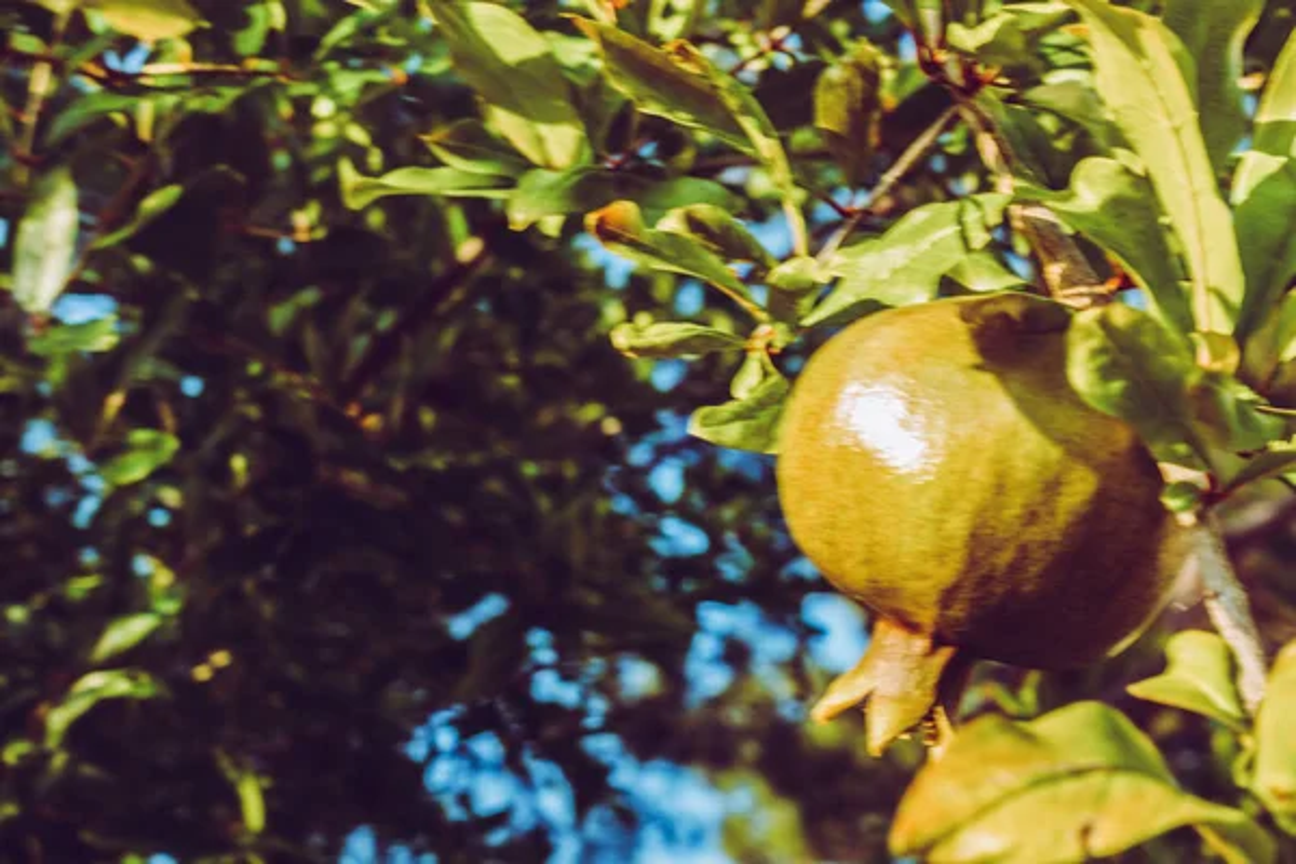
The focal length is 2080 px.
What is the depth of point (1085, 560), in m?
0.400
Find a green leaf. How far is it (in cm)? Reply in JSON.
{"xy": [601, 193], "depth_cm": 49.8}
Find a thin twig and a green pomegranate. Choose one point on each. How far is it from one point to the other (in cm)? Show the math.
Thin twig: at (1227, 605), depth: about 38.3 cm
Green pomegranate: at (968, 502), depth: about 39.2 cm
Difference in the image plane: about 5.0 cm
Depth difference = 39.2 - 38.3 = 0.9 cm
Straight-line distance = sqrt(difference in the image plane^2 + depth difference^2) = sqrt(5.0^2 + 0.9^2) = 5.1 cm
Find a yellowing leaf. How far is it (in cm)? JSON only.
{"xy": [664, 83], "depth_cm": 44.6}
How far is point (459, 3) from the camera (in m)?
0.471
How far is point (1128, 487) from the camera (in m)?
0.400
